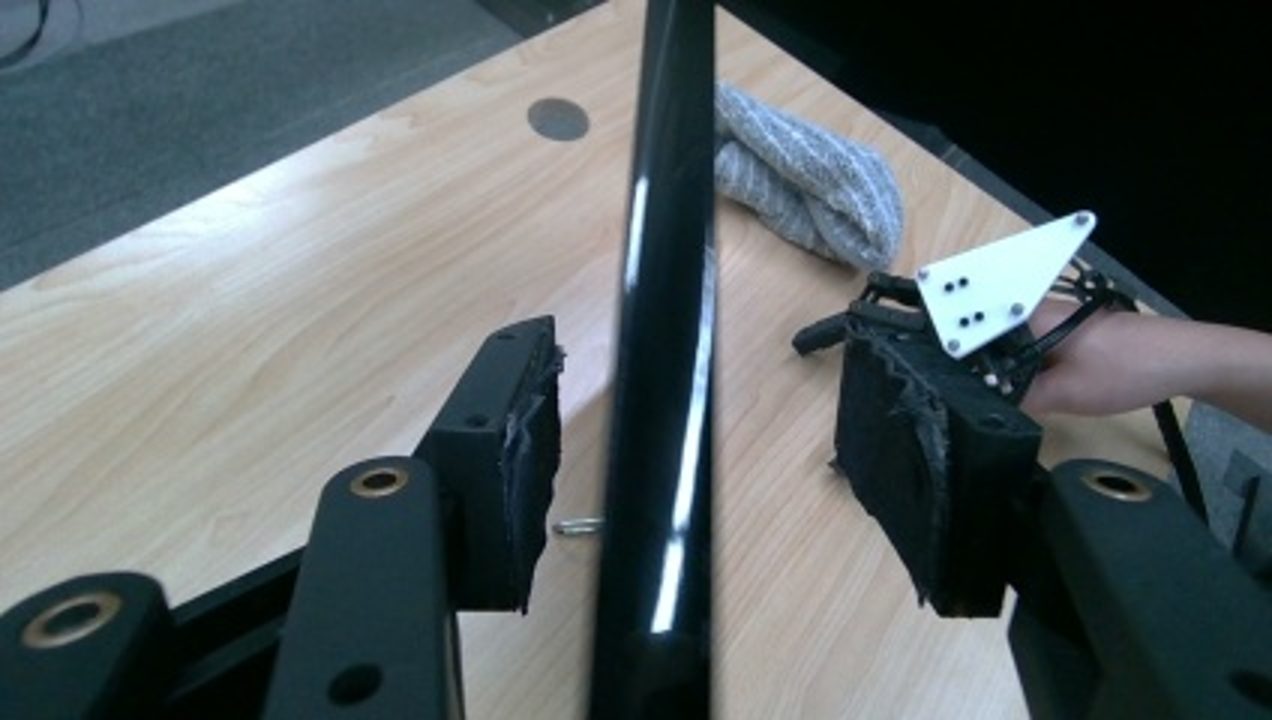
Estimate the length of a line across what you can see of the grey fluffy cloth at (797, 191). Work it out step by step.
Real size ≈ 8.0 cm
Endpoints: (779, 233), (825, 129)
Size in the image = √((825 − 779)² + (233 − 129)²) = 114 px
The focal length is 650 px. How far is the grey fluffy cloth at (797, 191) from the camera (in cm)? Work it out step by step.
Distance = focal length × real size / size in the image = 650 × 8.0 / 114 = 45.6 cm
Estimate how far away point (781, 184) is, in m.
0.478
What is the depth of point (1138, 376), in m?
0.358
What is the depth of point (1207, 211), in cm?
75.3
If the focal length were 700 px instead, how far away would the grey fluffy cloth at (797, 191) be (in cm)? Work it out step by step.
Distance = focal length × real size / size in the image = 700 × 8.0 / 114 = 49.1 cm
